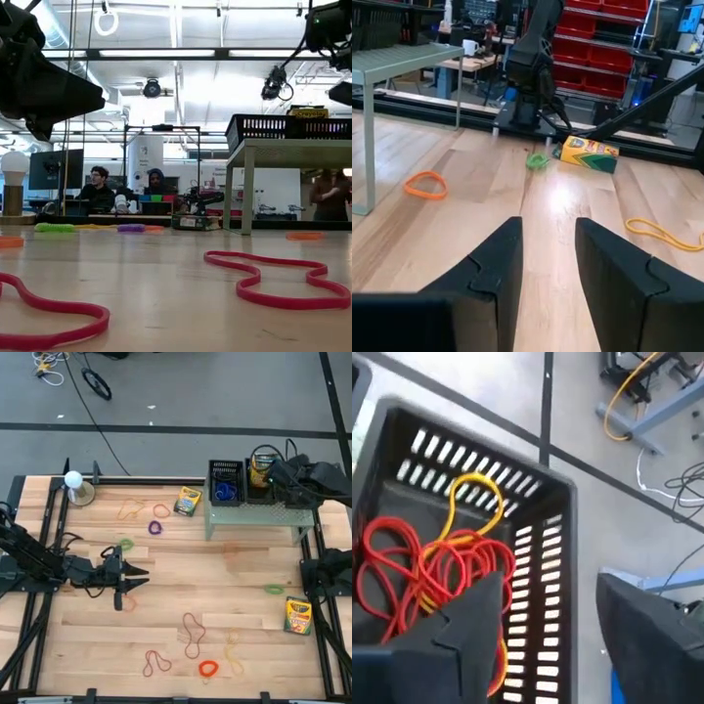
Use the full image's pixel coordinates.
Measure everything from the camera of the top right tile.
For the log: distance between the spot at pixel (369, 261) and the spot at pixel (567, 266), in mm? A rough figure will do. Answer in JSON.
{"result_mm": 187}
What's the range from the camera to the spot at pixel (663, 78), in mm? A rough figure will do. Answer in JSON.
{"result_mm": 3522}
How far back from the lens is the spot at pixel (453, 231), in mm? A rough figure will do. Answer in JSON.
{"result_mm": 337}
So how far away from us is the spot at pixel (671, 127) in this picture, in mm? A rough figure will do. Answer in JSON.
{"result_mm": 3553}
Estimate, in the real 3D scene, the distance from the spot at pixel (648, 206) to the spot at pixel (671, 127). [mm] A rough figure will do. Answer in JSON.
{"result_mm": 3452}
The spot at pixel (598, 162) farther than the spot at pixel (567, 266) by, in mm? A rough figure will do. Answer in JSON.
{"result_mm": 230}
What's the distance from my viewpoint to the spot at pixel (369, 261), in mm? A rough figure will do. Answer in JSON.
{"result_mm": 281}
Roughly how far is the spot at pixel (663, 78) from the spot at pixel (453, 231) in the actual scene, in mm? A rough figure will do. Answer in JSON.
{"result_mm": 3731}
